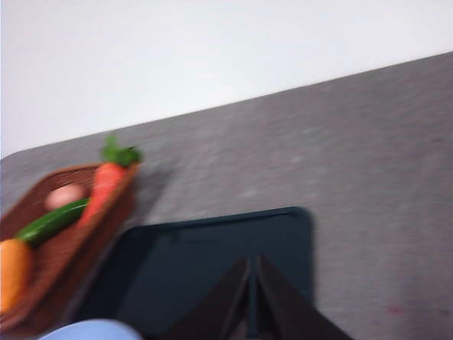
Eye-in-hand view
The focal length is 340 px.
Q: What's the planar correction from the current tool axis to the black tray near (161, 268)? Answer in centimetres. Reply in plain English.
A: 10.7 centimetres to the left and 17.1 centimetres down to line up with the black tray.
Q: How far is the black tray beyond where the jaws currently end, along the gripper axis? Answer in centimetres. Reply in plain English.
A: Approximately 24.2 centimetres.
